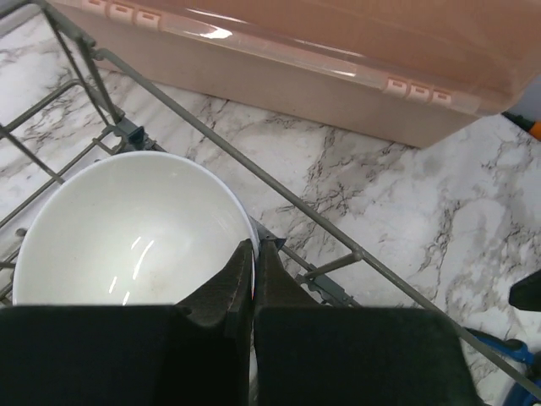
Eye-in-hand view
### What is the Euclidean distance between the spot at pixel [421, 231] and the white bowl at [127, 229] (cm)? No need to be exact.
approx. 30 centimeters

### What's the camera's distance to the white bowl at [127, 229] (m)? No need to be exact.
approx. 0.18 meters

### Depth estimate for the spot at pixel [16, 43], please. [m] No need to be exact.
approx. 0.35 meters

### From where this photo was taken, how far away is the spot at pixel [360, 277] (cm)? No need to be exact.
approx. 33 centimeters

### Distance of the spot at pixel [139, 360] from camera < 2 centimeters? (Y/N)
N

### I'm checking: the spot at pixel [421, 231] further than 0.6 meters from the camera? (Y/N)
N

